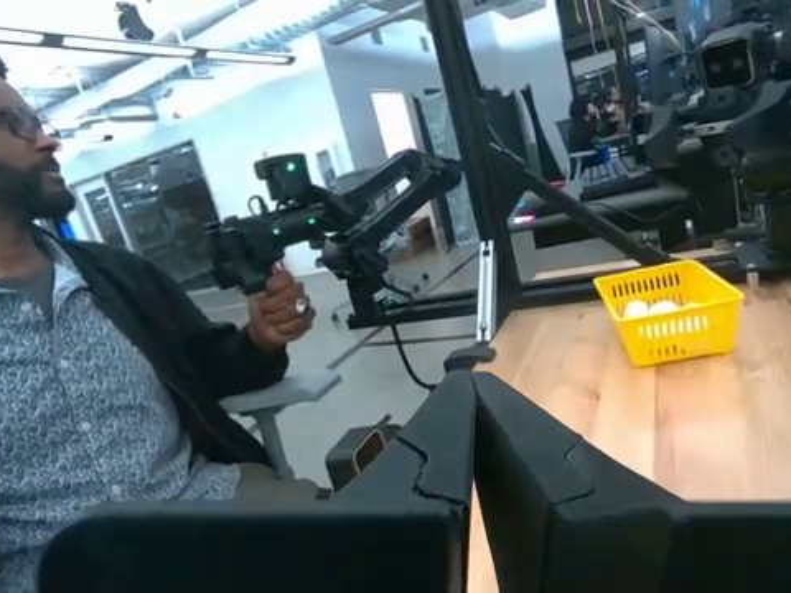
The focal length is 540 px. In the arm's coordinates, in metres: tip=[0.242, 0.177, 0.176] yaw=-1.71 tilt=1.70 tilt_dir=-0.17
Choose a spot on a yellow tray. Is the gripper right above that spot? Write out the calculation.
Yellow tray: pixel (664, 313)
Going straight down, the gripper lands: below the picture
Error right in the picture ~ 0.187 m
Error up in the picture ~ 0.377 m
Picture right, in the arm's axes = (cos(yaw), sin(yaw)) = (cos(-1.71), sin(-1.71)) = (-0.139, -0.990)
Picture up, in the arm's axes = (-sin(yaw), cos(yaw)) = (0.990, -0.139)
Move = error right * picture right + error up * picture up = 0.187 * (-0.139, -0.990) + 0.377 * (0.990, -0.139) = (0.347, -0.238) m
New position = tip + move = (0.242, 0.177) + (0.347, -0.238) = (0.589, -0.061) m
Distance to move = sqrt(0.347**2 + (-0.238)**2) = 0.421 m
Lined up (within 0.02 m)? 0.421 >= 0.02, so no
